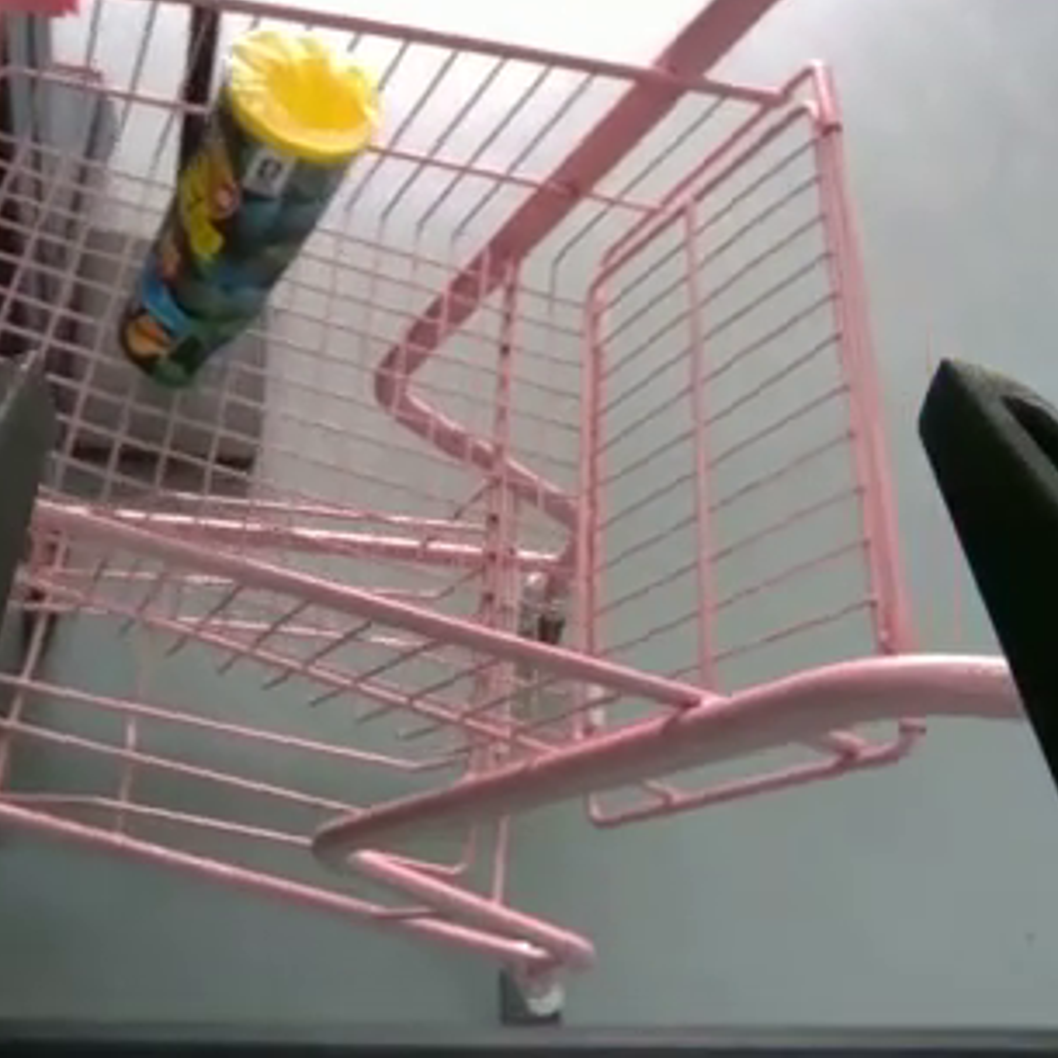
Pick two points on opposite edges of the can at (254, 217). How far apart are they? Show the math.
Real size ≈ 6.5 cm
Endpoints: (178, 186), (306, 239)
Size in the image = sqrt((306 - 178)^2 + (239 - 186)^2) = 139 px
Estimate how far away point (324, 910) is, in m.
0.974
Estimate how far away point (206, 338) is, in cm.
59.0
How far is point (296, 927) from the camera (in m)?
1.050
